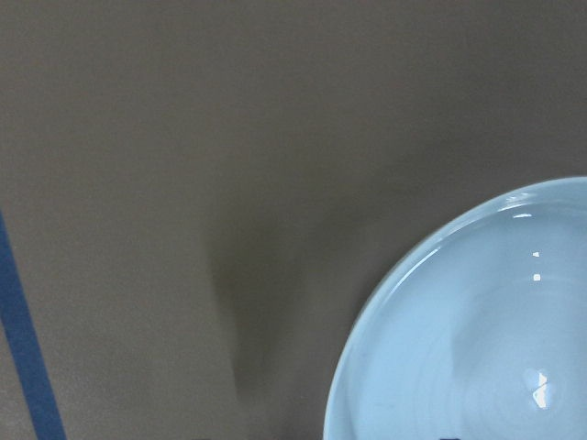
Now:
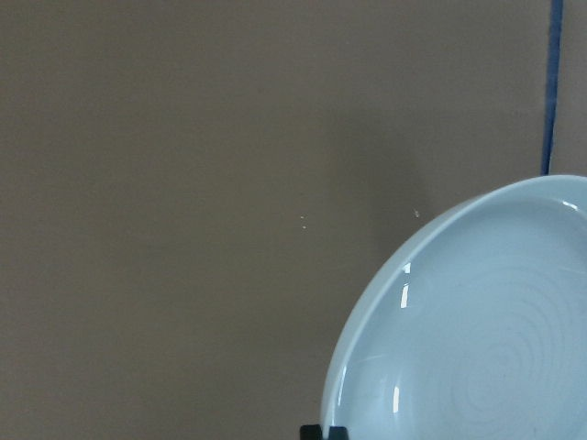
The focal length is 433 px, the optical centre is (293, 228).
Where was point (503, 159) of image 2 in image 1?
out of view
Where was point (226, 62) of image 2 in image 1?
out of view
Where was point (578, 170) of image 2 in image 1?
out of view
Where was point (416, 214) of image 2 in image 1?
out of view
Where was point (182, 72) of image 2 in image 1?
out of view
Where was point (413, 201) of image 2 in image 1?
out of view
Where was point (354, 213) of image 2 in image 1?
out of view
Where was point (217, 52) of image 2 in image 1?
out of view
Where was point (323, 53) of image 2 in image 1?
out of view
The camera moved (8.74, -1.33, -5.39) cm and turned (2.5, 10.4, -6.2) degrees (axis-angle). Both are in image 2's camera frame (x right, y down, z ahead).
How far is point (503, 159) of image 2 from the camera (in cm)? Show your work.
Same point in image 1: out of view, so can't triangulate
Depth by eye ≈ 28.2 cm
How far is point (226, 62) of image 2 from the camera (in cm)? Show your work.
Same point in image 1: out of view, so can't triangulate
Depth by eye ≈ 22.5 cm
